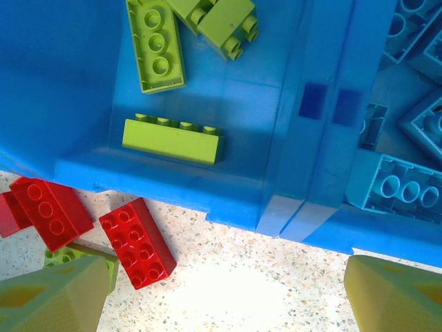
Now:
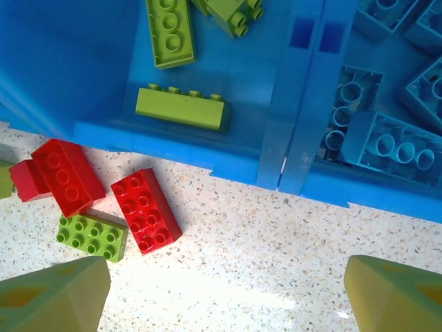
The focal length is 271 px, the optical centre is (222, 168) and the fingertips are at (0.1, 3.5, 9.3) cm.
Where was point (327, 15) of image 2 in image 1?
[342, 82]
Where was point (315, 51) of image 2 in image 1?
[328, 123]
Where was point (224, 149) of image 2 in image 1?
[221, 189]
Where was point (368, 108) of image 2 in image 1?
[371, 141]
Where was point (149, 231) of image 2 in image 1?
[142, 265]
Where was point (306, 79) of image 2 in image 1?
[318, 153]
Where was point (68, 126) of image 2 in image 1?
[50, 169]
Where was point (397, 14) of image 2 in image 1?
[401, 39]
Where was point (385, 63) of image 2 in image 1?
[388, 93]
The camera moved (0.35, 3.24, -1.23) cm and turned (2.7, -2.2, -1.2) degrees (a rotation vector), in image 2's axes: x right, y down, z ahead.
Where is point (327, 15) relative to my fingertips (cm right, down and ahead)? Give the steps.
Match in image 1: (342, 82)
Lens distortion: small
Corrected for the turn = (342, 82) rotated by (-2.7, 2.2, 1.2) degrees = (355, 97)
Shift in y = 97 - 15 = 82 px
Pixels from centre = 97 - 168 = -71 px
Depth = (focal length · move down - pixels from centre · move ahead) / shift = (271 · 3.24 - (-71) · (-1.23)) / 82 = (878.04 - 87.33) / 82 = 790.71 / 82 = 9.6 cm
Right of the camera = (x - centre x) · depth / focal length = (327 - 222) · 9.6 / 271 = 3.7 cm
Down from the camera = (y - centre y) · depth / focal length = (15 - 168) · 9.6 / 271 = -5.4 cm
From the fingertips = (right, down, depth) - fingertips = (3.7, -5.4, 9.6) - (0.1, 3.5, 9.3) = (3.6, -8.9, 0.3) cm
If I closed now, would that point be between the fingertips? no
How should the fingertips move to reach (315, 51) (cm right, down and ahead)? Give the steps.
Match in image 1: (328, 123)
Lens distortion: small
Corrected for the turn = (328, 123) rotated by (-2.7, 2.2, 1.2) degrees = (340, 138)
Shift in y = 138 - 51 = 87 px
Pixels from centre = 138 - 168 = -30 px
Depth = (focal length · move down - pixels from centre · move ahead) / shift = (271 · 3.24 - (-30) · (-1.23)) / 87 = (878.04 - 36.9) / 87 = 841.14 / 87 = 9.7 cm
Right of the camera = (x - centre x) · depth / focal length = (315 - 222) · 9.7 / 271 = 3.3 cm
Down from the camera = (y - centre y) · depth / focal length = (51 - 168) · 9.7 / 271 = -4.2 cm
From the fingertips = (right, down, depth) - fingertips = (3.3, -4.2, 9.7) - (0.1, 3.5, 9.3) = (3.2, -7.7, 0.4) cm
If I closed now, would that point be between the fingertips? no
